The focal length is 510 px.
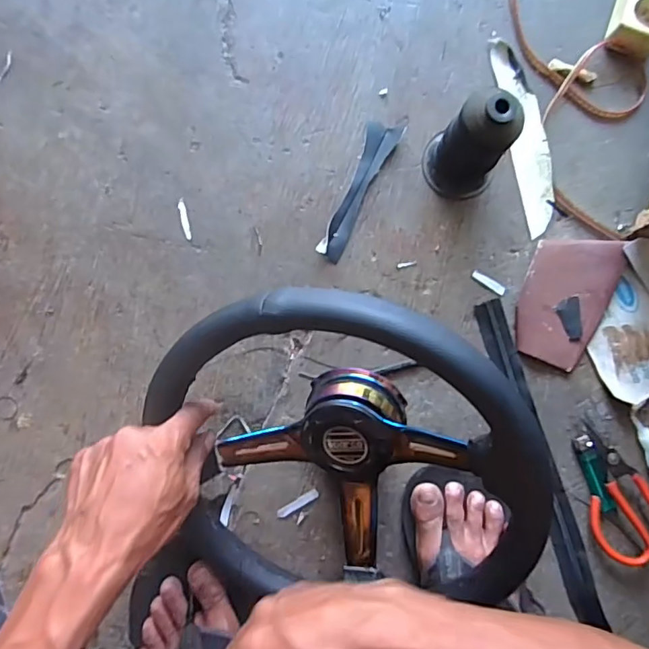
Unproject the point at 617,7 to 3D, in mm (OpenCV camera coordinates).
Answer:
(337, -366, 543)

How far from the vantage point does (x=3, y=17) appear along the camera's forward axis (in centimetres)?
55.6

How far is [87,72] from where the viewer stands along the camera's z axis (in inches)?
21.94

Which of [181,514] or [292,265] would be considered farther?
[292,265]

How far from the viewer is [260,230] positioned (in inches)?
21.55

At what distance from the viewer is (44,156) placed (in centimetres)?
55.0

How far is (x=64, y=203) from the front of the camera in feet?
1.800

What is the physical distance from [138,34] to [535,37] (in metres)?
0.452

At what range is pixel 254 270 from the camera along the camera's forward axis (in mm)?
546

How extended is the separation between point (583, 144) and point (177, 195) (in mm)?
459

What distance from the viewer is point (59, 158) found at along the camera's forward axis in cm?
55.0

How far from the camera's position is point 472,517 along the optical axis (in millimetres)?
508

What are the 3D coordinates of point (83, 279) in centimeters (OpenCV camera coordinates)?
(-25.4, -4.9, 54.7)

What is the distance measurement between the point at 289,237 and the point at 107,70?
0.275m

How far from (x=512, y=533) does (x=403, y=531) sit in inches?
5.77

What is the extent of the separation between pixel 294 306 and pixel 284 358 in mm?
191

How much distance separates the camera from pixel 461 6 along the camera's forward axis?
22.08 inches

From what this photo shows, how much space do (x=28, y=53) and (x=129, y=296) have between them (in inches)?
11.58

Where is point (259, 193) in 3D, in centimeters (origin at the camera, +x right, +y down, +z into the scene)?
(-7.0, -14.5, 55.0)
